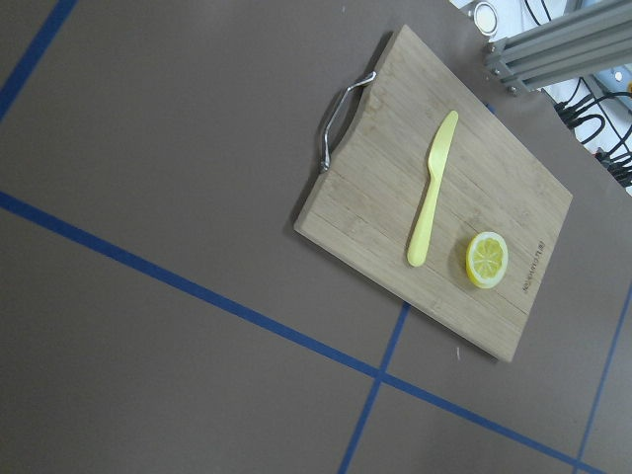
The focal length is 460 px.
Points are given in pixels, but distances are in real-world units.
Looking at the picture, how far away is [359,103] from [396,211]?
0.114 metres

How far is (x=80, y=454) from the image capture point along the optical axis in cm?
35.1

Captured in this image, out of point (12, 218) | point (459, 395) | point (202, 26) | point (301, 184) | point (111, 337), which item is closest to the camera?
point (12, 218)

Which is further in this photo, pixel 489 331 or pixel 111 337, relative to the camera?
pixel 489 331

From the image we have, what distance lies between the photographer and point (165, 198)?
1.226ft

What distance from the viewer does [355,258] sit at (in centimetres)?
44.6

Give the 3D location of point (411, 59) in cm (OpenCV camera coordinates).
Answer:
(9.8, -18.4, 47.1)

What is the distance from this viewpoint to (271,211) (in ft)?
1.371

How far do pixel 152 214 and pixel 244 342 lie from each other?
0.137 metres

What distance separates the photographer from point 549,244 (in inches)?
23.07

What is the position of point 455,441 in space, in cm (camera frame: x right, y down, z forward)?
(16.4, 23.9, 53.8)

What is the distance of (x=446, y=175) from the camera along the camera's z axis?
19.62 inches

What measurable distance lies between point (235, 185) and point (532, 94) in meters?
0.408

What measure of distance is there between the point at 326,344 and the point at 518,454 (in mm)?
339

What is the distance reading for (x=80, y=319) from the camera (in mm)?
348

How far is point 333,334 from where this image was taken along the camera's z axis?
1.489 ft

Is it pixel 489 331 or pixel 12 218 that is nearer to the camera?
pixel 12 218

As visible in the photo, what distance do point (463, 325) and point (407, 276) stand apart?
0.102 m

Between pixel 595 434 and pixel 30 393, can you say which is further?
pixel 595 434

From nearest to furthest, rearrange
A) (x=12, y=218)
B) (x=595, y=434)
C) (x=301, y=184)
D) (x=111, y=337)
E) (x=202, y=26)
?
1. (x=12, y=218)
2. (x=111, y=337)
3. (x=202, y=26)
4. (x=301, y=184)
5. (x=595, y=434)

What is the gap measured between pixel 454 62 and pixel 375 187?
0.186 m

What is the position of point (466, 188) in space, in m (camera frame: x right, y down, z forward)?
(0.169, -0.057, 0.514)

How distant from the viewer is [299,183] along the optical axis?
431 millimetres
